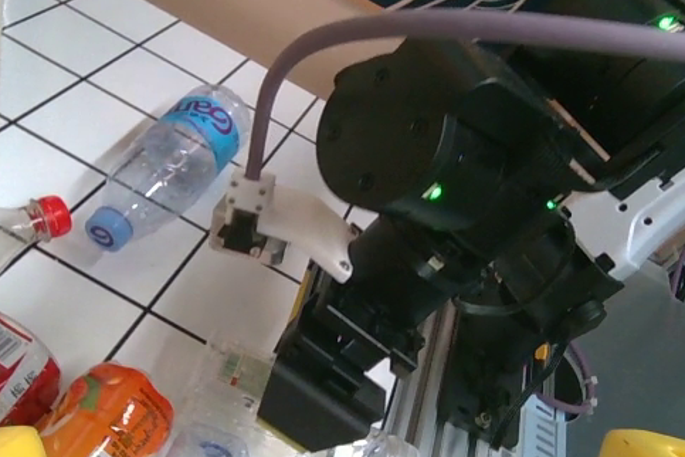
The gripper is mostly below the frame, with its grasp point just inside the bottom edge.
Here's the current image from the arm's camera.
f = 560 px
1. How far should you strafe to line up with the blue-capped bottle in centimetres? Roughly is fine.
left 11
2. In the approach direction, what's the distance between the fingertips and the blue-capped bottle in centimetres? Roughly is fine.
36
